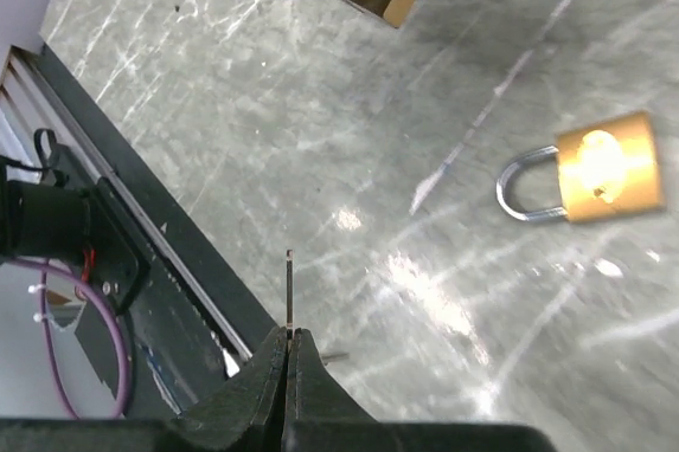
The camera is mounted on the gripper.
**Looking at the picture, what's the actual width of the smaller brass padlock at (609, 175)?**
Close to 1.4in.

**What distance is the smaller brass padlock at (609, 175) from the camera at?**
About 6.8in from the camera.

